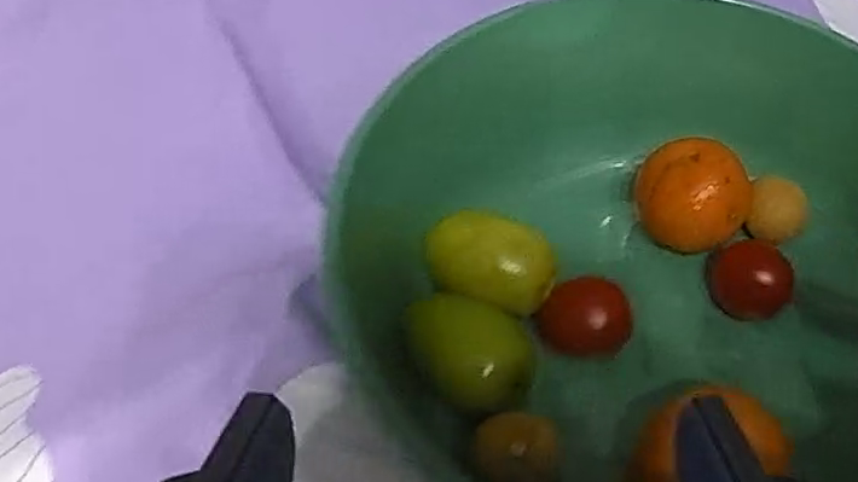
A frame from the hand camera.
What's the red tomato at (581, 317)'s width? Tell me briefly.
Around 0.031 m, I'd say.
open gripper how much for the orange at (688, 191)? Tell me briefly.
I'd say 0.042 m.
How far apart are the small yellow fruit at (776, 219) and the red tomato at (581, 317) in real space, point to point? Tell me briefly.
Around 0.089 m, point to point.
